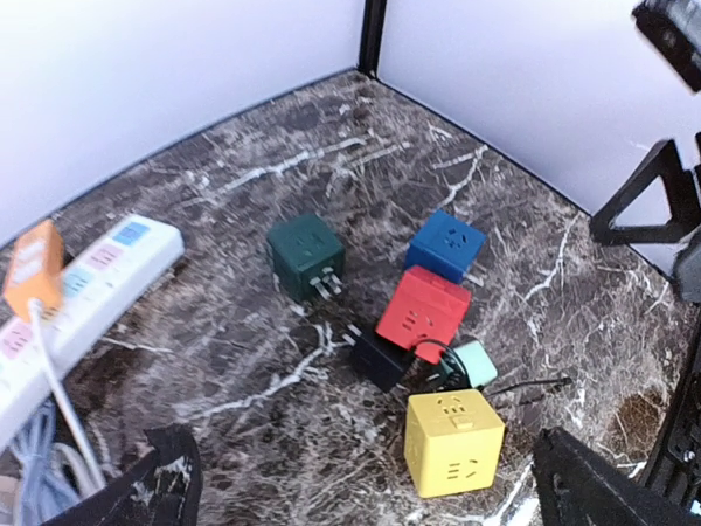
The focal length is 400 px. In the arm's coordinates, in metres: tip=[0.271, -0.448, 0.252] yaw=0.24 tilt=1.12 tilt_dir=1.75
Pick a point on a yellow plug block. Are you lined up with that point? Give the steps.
Yellow plug block: pixel (452, 427)
Where the gripper would land if it went straight down: (338, 505)
Gap right in the picture: about 0.075 m
Gap up in the picture: about 0.049 m
Picture right, in the arm's axes = (cos(yaw), sin(yaw)) = (cos(0.24), sin(0.24)) = (0.971, 0.238)
Picture up, in the arm's axes = (-sin(yaw), cos(yaw)) = (-0.238, 0.971)
Move = gap right * picture right + gap up * picture up = 0.075 * (0.971, 0.238) + 0.049 * (-0.238, 0.971) = (0.061, 0.065) m
Goal = tip + move = (0.271, -0.448) + (0.061, 0.065) = (0.332, -0.383) m
Length of the move = sqrt(0.061^2 + 0.065^2) = 0.089 m
Lined up (within 0.02 m)? 0.089 >= 0.02, so no
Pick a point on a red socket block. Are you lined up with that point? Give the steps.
Red socket block: pixel (427, 309)
Where the gripper would land if it went straight down: (338, 505)
Gap right in the picture: about 0.066 m
Gap up in the picture: about 0.149 m
Picture right, in the arm's axes = (cos(yaw), sin(yaw)) = (cos(0.24), sin(0.24)) = (0.971, 0.238)
Picture up, in the arm's axes = (-sin(yaw), cos(yaw)) = (-0.238, 0.971)
Move = gap right * picture right + gap up * picture up = 0.066 * (0.971, 0.238) + 0.149 * (-0.238, 0.971) = (0.029, 0.160) m
Goal = tip + move = (0.271, -0.448) + (0.029, 0.160) = (0.300, -0.288) m
Length of the move = sqrt(0.029^2 + 0.160^2) = 0.163 m
Lined up (within 0.02 m)? 0.163 >= 0.02, so no
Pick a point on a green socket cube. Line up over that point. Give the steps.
Green socket cube: pixel (307, 254)
Where the gripper would land if it went straight down: (338, 505)
Gap right in the picture: about -0.034 m
Gap up in the picture: about 0.207 m
Picture right, in the arm's axes = (cos(yaw), sin(yaw)) = (cos(0.24), sin(0.24)) = (0.971, 0.238)
Picture up, in the arm's axes = (-sin(yaw), cos(yaw)) = (-0.238, 0.971)
Move = gap right * picture right + gap up * picture up = -0.034 * (0.971, 0.238) + 0.207 * (-0.238, 0.971) = (-0.082, 0.193) m
Goal = tip + move = (0.271, -0.448) + (-0.082, 0.193) = (0.189, -0.255) m
Length of the move = sqrt((-0.082)^2 + 0.193^2) = 0.210 m
Lined up before moving (within 0.02 m)? 0.210 >= 0.02, so no
